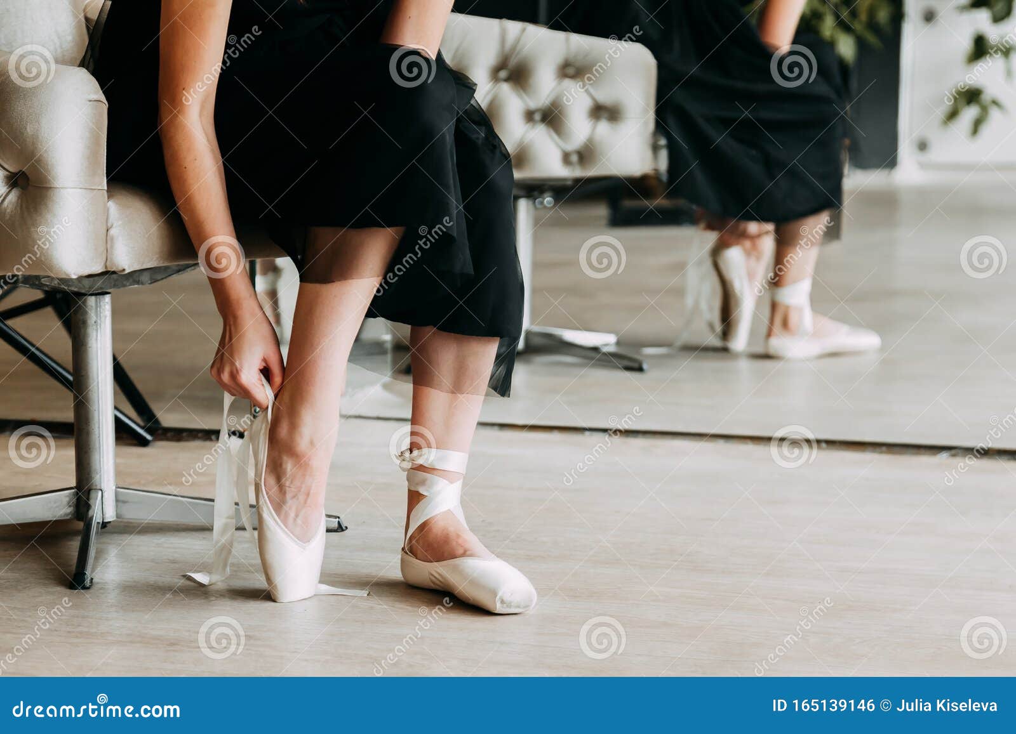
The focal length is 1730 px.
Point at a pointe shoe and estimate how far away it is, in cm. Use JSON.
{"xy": [272, 534], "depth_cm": 188.9}
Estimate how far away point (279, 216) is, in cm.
192.4
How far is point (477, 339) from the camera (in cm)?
195.9
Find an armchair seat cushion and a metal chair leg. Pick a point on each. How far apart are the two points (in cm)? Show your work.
Armchair seat cushion: pixel (157, 233), depth ≈ 188.6 cm
Metal chair leg: pixel (93, 425), depth ≈ 202.3 cm
Difference across the image ≈ 23.8 cm
Depth difference = 202.3 - 188.6 = 13.7 cm
Straight-line distance = sqrt(difference across the image^2 + depth difference^2) = sqrt(23.8^2 + 13.7^2) = 27.5 cm
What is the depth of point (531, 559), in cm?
205.4
